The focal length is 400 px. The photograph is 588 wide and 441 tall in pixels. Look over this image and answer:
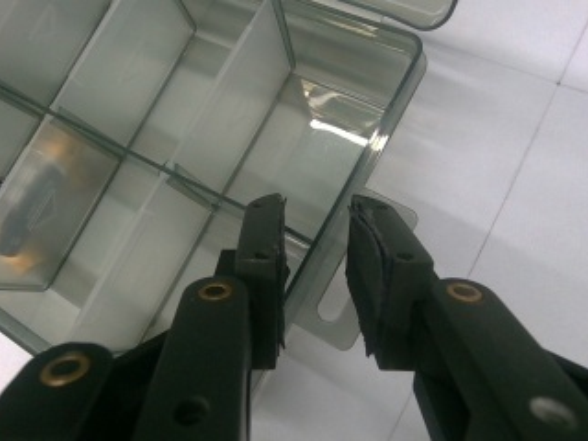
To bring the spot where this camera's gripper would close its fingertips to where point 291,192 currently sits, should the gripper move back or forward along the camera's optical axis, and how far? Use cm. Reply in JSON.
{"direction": "forward", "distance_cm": 3.8}

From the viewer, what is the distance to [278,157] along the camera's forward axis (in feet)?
0.505

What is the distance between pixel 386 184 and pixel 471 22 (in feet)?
0.236

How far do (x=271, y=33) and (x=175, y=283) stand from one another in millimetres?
95

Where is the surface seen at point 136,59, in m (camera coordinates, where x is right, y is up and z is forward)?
(-0.059, 0.060, 0.148)

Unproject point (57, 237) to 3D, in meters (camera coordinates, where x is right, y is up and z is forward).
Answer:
(-0.092, -0.007, 0.152)

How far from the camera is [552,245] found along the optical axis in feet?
0.435

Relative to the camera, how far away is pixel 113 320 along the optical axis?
123mm

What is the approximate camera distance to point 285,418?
13.4 cm

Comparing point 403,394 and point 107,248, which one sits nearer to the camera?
point 403,394

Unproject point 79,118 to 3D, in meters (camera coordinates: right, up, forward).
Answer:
(-0.074, 0.035, 0.136)

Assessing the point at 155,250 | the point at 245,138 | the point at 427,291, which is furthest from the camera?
the point at 245,138

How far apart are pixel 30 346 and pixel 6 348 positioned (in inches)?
2.70

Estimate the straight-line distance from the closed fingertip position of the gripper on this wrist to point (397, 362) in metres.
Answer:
0.044

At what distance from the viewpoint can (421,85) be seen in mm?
152

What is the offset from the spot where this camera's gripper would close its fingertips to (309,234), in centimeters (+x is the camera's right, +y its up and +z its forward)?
(0.0, 0.2, 3.4)

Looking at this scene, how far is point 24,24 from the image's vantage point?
151 mm

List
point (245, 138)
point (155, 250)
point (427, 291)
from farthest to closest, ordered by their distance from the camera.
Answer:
point (245, 138) → point (155, 250) → point (427, 291)

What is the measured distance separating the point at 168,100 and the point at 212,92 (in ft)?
0.189

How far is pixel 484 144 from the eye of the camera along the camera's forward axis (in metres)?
0.143

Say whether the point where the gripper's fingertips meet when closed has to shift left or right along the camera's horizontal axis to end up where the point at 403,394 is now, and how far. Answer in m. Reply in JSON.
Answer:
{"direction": "right", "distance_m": 0.030}

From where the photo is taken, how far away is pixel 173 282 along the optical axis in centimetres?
14.9

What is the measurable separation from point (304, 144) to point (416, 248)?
0.087 metres

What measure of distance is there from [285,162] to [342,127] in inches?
1.00

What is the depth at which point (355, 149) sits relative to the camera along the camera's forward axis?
0.150m

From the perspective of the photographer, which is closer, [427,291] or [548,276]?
[427,291]
